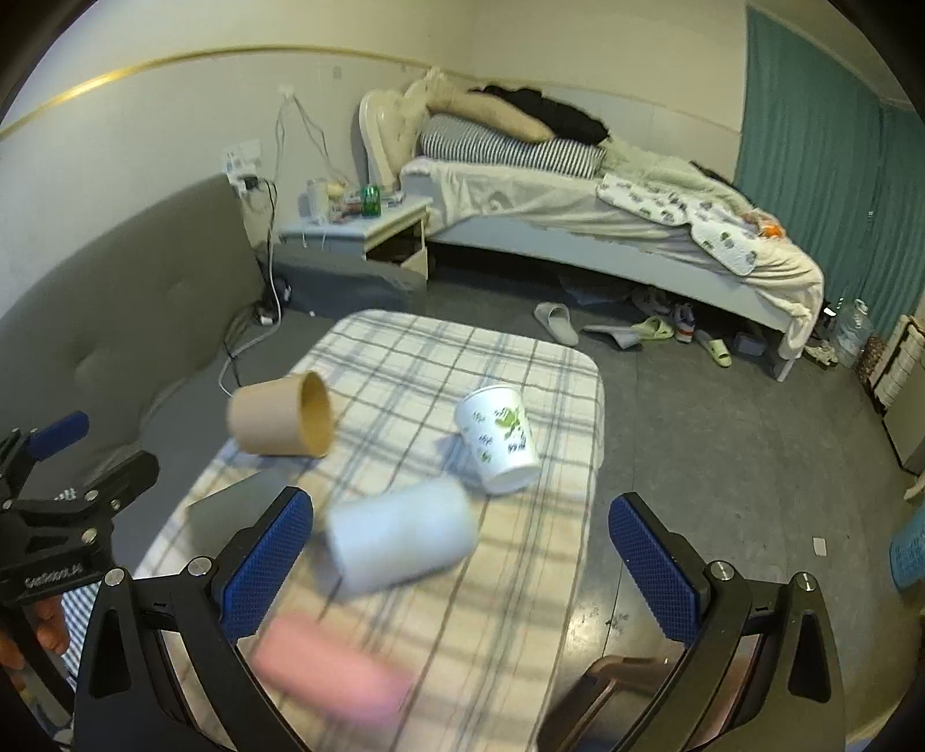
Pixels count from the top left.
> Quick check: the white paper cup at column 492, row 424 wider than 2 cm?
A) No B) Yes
B
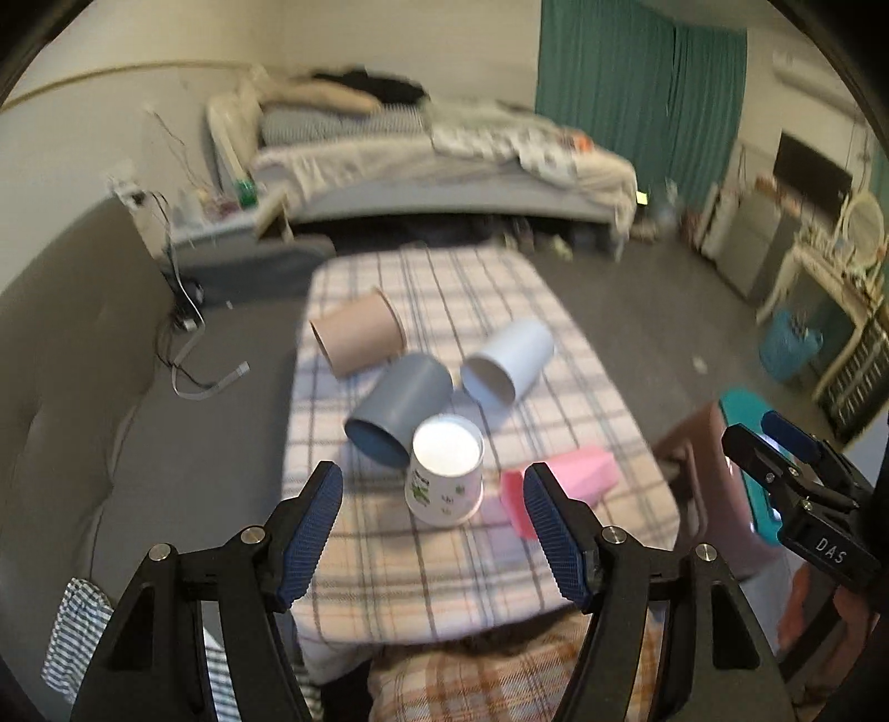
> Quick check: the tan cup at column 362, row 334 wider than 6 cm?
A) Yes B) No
A
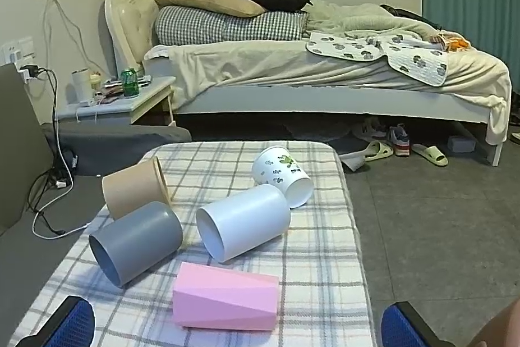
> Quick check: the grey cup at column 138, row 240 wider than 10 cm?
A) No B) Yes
A
